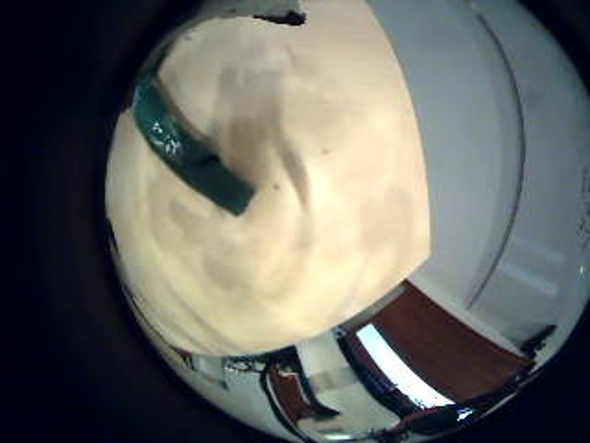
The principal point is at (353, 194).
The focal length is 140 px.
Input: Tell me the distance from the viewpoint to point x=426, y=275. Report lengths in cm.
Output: 121.0 cm
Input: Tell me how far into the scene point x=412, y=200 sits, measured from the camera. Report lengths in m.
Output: 0.219 m
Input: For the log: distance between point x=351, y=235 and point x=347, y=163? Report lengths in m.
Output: 0.092 m
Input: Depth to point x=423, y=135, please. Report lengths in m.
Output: 0.633 m
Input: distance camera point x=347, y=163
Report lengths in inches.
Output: 6.0 in
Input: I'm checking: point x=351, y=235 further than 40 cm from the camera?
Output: no
